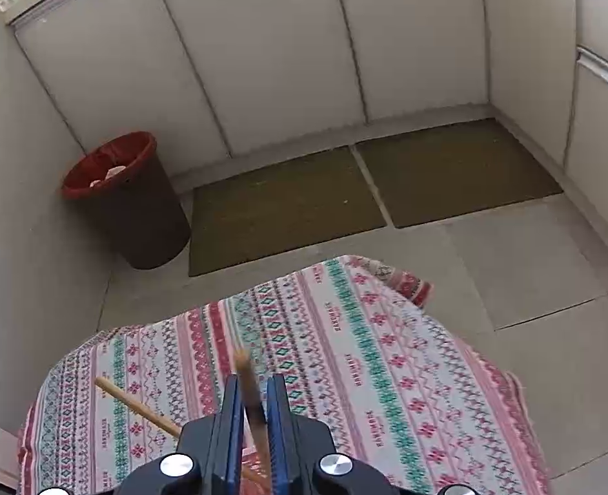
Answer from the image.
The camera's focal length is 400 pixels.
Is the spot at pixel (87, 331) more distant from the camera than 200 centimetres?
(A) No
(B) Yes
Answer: A
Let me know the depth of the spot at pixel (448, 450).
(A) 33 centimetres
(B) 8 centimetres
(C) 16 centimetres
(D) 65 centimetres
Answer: A
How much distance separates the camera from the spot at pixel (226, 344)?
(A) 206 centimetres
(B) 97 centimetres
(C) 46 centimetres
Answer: C
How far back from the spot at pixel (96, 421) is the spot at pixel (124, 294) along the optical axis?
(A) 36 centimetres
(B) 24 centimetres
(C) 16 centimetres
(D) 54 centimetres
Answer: D
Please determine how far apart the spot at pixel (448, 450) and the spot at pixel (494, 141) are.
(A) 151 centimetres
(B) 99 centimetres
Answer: B
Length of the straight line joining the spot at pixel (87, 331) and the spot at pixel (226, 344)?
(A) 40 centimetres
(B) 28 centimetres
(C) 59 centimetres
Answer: C
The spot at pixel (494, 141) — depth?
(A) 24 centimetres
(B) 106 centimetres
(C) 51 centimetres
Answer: B
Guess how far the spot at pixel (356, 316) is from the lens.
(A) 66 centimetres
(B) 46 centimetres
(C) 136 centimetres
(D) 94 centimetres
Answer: B
